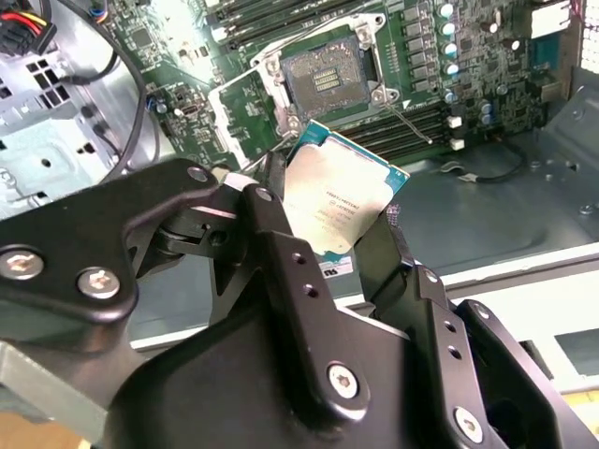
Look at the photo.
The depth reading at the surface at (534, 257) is 19 cm.
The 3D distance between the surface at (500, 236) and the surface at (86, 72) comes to 33 cm.
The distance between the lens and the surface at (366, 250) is 15 cm.
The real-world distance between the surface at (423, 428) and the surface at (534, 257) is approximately 16 cm.
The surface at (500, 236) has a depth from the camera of 23 cm.
